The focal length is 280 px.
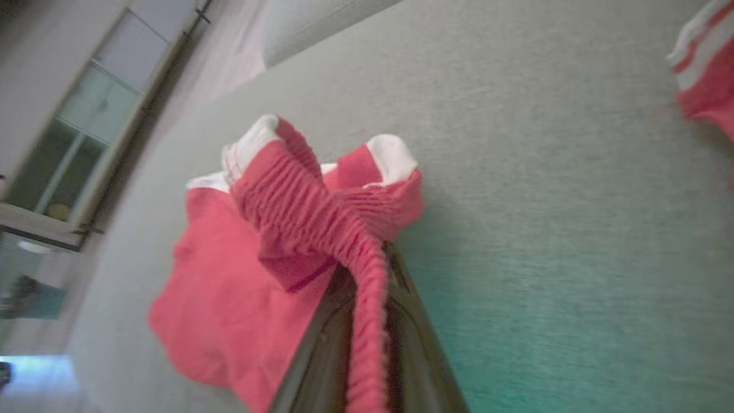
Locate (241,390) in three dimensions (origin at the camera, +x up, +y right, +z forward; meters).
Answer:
(-0.091, -0.072, 0.158)

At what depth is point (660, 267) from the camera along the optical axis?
101 mm

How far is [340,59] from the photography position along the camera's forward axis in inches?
10.89

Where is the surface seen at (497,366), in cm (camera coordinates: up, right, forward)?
(-5.8, 5.5, 11.9)

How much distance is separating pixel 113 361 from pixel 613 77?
502 mm

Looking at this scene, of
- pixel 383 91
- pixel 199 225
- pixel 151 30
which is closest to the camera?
pixel 383 91

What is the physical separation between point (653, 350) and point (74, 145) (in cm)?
254.7

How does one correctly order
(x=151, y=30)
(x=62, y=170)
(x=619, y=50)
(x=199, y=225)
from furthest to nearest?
(x=151, y=30), (x=62, y=170), (x=199, y=225), (x=619, y=50)

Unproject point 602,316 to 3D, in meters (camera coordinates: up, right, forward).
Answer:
(-0.034, 0.091, 0.106)

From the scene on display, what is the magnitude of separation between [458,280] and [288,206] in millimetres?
91

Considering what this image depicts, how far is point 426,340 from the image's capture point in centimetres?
6.6

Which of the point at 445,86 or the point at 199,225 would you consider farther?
the point at 199,225

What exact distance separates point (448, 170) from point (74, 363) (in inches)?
21.86

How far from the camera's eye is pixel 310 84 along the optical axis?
0.29 m

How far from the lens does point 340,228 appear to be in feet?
0.29

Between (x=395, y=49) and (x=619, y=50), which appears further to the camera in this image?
(x=395, y=49)

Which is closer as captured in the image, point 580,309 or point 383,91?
point 580,309

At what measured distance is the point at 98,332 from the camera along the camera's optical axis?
14.01 inches

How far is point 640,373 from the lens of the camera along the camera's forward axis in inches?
3.76

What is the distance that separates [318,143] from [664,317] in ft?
0.74

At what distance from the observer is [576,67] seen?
145mm

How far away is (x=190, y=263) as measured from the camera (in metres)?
0.25
